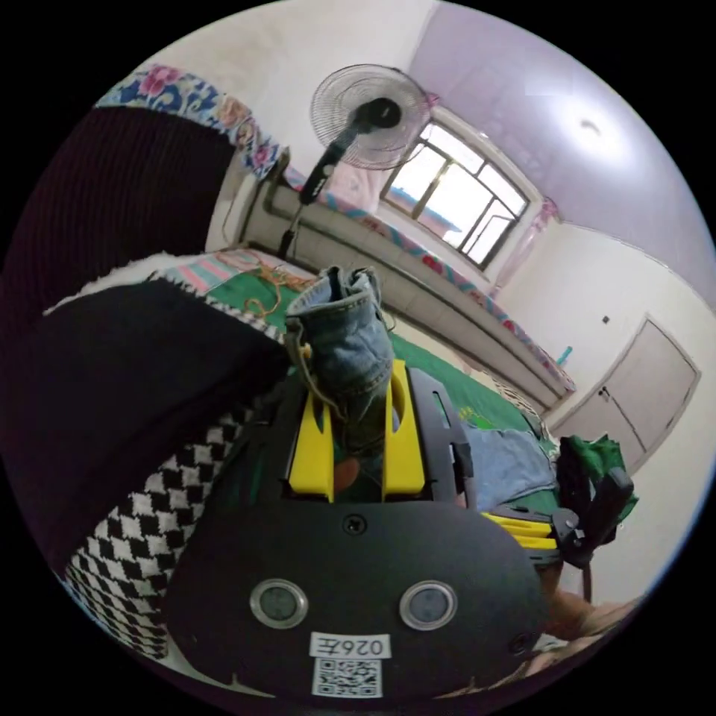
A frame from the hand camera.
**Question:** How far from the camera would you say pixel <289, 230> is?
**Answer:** 1.03 m.

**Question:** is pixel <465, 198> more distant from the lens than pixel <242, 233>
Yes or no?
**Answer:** Yes.

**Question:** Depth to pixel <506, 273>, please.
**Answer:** 3.36 m.

